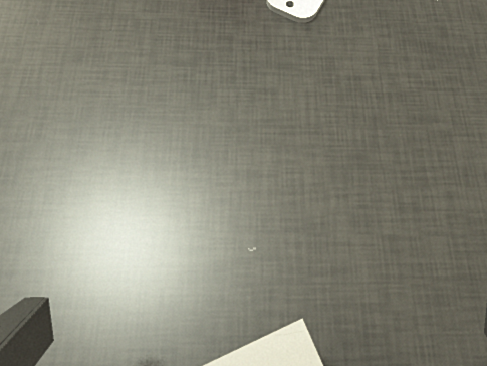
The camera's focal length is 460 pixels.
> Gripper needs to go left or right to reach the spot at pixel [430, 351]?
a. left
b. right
b
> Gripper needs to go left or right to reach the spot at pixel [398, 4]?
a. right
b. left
a
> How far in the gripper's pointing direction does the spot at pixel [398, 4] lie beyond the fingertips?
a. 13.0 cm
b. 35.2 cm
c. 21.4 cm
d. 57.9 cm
a
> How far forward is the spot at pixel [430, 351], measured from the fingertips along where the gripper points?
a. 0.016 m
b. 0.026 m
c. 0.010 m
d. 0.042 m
d
